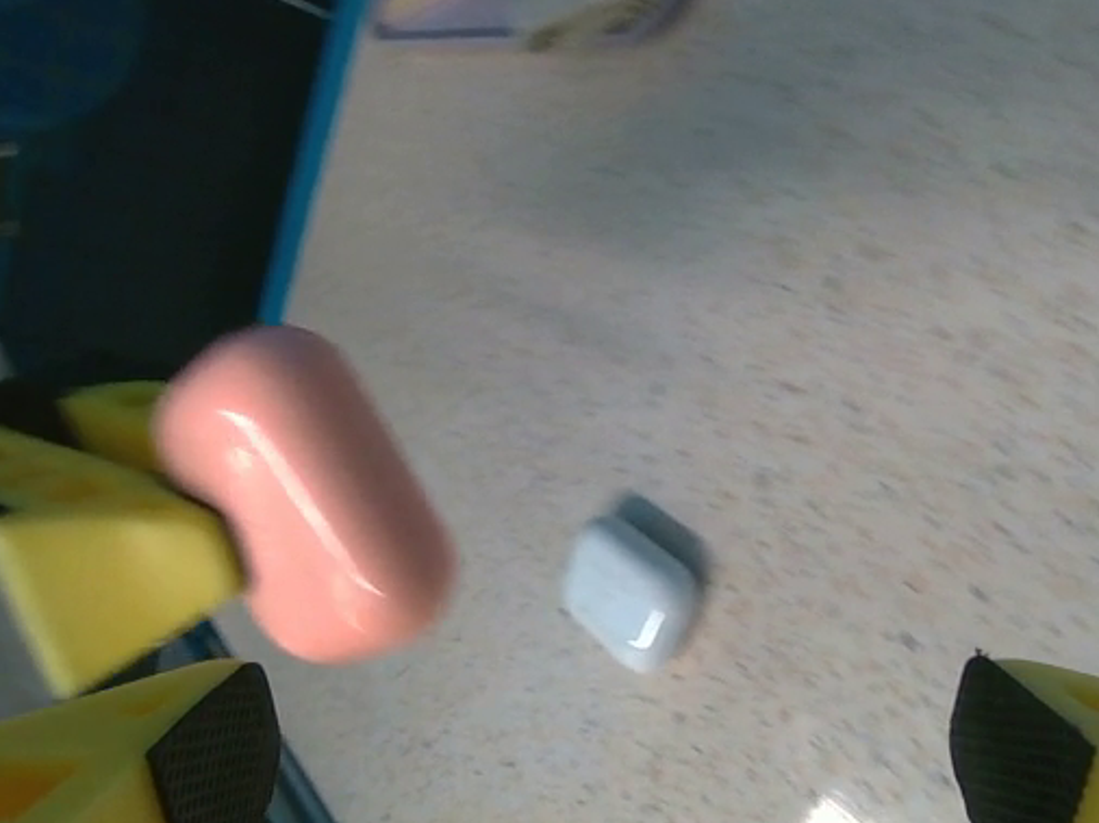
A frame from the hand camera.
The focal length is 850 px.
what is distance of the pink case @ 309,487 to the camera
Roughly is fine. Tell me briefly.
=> That's 13 cm.
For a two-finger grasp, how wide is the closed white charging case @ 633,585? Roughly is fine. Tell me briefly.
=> Best guess: 6 cm.
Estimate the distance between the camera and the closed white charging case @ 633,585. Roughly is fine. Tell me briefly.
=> Around 31 cm.
